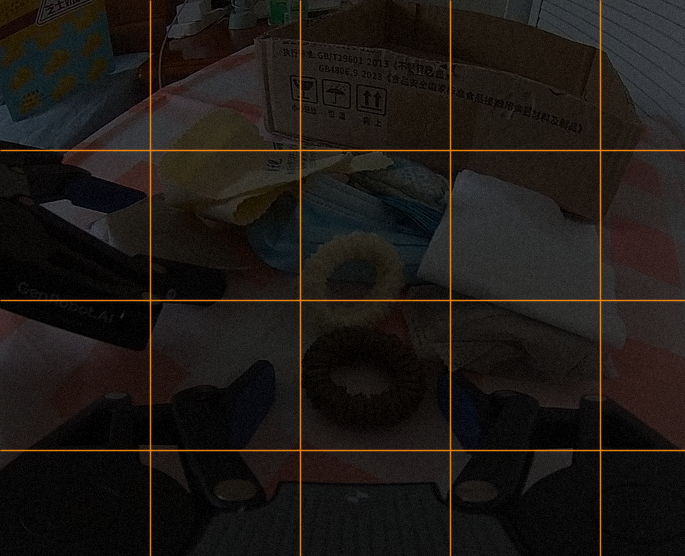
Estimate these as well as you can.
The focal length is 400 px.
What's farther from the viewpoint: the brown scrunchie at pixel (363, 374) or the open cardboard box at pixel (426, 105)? The open cardboard box.
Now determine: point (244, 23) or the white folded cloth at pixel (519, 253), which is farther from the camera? Point (244, 23).
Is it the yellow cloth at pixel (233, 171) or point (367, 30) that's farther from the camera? Point (367, 30).
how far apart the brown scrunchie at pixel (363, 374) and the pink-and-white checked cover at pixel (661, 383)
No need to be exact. 15 cm.
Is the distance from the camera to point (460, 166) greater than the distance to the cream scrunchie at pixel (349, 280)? Yes.
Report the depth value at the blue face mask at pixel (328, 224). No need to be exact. 19 cm.
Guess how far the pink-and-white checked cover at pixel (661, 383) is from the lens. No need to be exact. 15 cm.
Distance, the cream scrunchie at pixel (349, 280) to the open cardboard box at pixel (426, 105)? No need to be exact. 12 cm.
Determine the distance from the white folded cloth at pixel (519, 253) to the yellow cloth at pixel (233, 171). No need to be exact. 15 cm.
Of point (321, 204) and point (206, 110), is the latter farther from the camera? Yes.
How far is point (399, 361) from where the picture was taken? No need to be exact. 16 cm.
